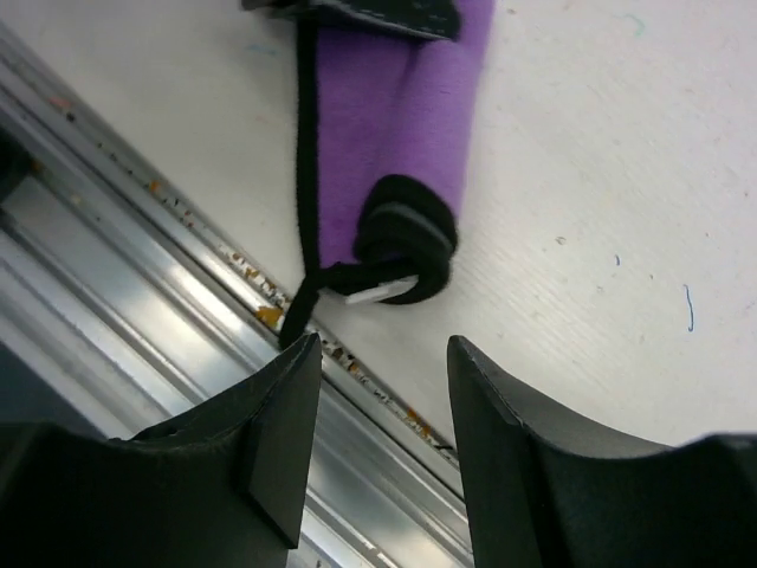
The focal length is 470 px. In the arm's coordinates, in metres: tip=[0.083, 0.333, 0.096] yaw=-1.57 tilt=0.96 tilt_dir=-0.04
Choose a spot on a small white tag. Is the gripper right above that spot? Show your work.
Small white tag: pixel (395, 289)
Going straight down, the gripper lands at: (377, 341)
Error right in the image ≈ 0.007 m
Error up in the image ≈ 0.024 m
Image right, in the arm's axes = (cos(yaw), sin(yaw)) = (cos(-1.57), sin(-1.57)) = (0.001, -1.000)
Image up, in the arm's axes = (-sin(yaw), cos(yaw)) = (1.000, 0.001)
Move = error right · image right + error up · image up = 0.007 · (0.001, -1.000) + 0.024 · (1.000, 0.001) = (0.024, -0.007) m
New position = tip + move = (0.083, 0.333) + (0.024, -0.007) = (0.107, 0.326) m
Distance to move = √(0.024² + (-0.007)²) = 0.025 m
Lined up (within 0.02 m)? 0.025 ≥ 0.02, so no
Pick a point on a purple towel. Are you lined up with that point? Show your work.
Purple towel: pixel (387, 101)
Going straight down, the gripper lands at: (377, 341)
Error right in the image ≈ 0.004 m
Error up in the image ≈ 0.115 m
Image right, in the arm's axes = (cos(yaw), sin(yaw)) = (cos(-1.57), sin(-1.57)) = (0.001, -1.000)
Image up, in the arm's axes = (-sin(yaw), cos(yaw)) = (1.000, 0.001)
Move = error right · image right + error up · image up = 0.004 · (0.001, -1.000) + 0.115 · (1.000, 0.001) = (0.115, -0.004) m
New position = tip + move = (0.083, 0.333) + (0.115, -0.004) = (0.198, 0.329) m
Distance to move = √(0.115² + (-0.004)²) = 0.115 m
Lined up (within 0.02 m)? 0.115 ≥ 0.02, so no
